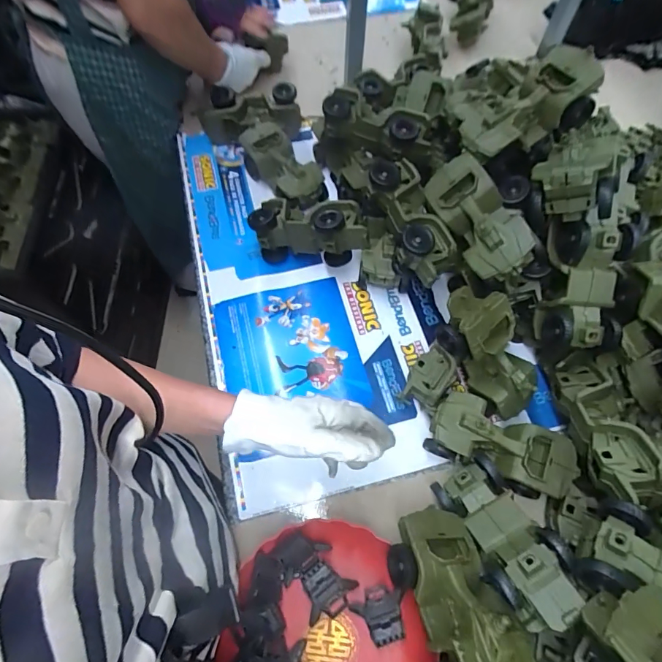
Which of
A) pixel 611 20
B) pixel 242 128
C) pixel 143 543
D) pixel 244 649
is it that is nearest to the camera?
pixel 143 543

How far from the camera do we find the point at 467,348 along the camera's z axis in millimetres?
537

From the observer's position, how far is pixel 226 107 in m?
0.772

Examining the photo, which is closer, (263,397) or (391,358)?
(263,397)

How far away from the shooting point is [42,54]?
65.0cm

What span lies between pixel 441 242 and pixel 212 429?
1.244 ft

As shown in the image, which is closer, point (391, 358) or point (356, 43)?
point (391, 358)

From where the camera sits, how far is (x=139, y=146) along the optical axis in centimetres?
79.3

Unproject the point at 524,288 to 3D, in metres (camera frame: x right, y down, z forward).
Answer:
(0.258, -0.057, 0.569)

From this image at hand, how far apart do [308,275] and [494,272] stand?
0.298 metres

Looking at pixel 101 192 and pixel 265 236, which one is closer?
pixel 265 236

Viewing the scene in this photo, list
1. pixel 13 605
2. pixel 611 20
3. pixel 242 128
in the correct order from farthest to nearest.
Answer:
pixel 611 20
pixel 242 128
pixel 13 605

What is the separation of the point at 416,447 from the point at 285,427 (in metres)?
0.265

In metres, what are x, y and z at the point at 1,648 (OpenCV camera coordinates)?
(-0.144, 0.139, 0.186)

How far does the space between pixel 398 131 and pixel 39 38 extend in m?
0.560

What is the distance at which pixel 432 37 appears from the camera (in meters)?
0.891

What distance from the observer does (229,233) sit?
0.735 metres

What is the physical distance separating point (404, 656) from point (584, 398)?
36.2cm

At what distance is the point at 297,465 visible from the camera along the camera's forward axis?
579 mm

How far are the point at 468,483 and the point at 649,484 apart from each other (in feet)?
0.594

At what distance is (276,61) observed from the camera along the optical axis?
33.61 inches

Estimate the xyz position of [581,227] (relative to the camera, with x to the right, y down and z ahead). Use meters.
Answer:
(0.291, -0.120, 0.495)

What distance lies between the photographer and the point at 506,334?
544mm
